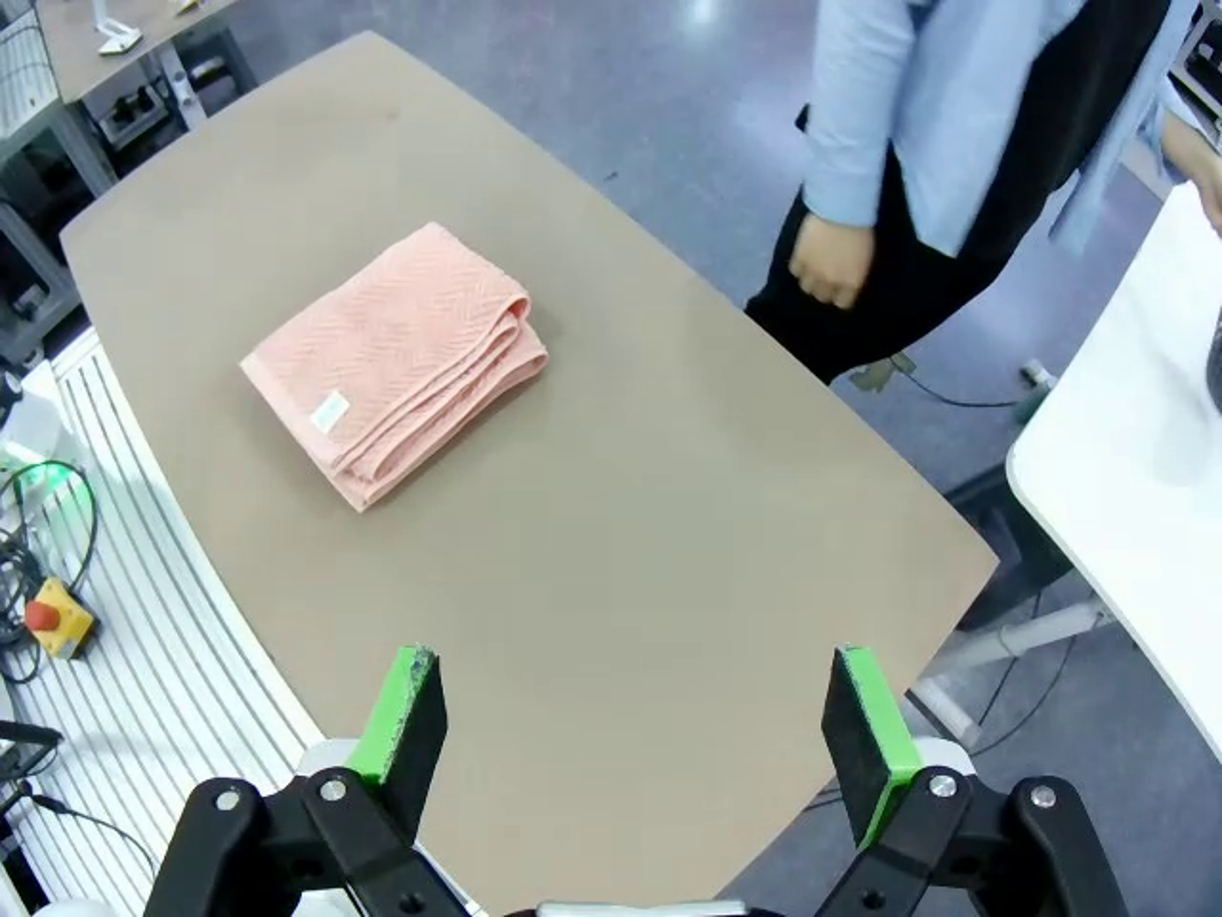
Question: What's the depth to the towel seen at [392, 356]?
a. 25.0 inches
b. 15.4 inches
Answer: a. 25.0 inches

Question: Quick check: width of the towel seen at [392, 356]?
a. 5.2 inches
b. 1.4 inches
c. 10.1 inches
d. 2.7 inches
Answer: c. 10.1 inches

